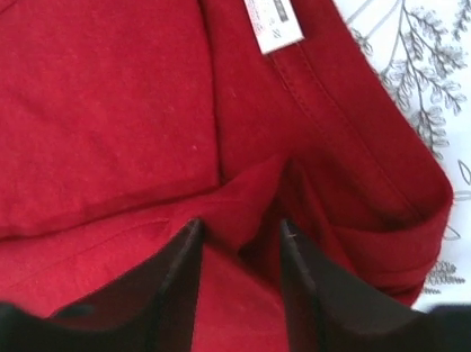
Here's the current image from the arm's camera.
Along the gripper's pointing direction, the white neck label @ 270,15 lies ahead of the fingertips by 4.7 cm.
Measured sideways from the fingers, the position of the white neck label @ 270,15 is 1.0 cm to the right.
